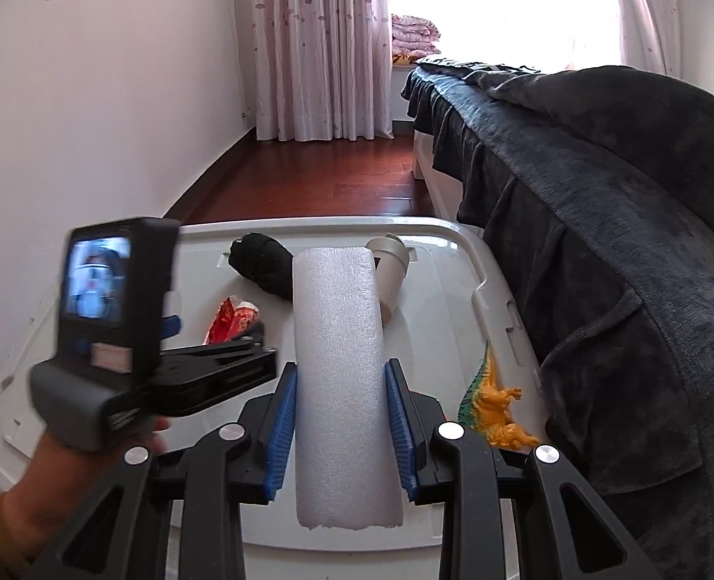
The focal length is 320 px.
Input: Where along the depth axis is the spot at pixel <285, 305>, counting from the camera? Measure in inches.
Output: Estimated at 12.8 in.
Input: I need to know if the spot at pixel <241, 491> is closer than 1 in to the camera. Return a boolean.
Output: false
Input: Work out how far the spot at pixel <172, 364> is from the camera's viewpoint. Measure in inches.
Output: It's about 5.6 in away.
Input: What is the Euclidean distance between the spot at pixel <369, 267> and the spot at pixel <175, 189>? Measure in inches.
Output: It's about 48.7 in.
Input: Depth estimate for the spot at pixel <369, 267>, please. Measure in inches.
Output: Roughly 5.3 in.
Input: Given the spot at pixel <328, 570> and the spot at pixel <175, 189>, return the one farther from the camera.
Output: The spot at pixel <175, 189> is more distant.
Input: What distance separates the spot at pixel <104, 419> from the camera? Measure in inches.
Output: The camera is 3.6 in from the spot at pixel <104, 419>.
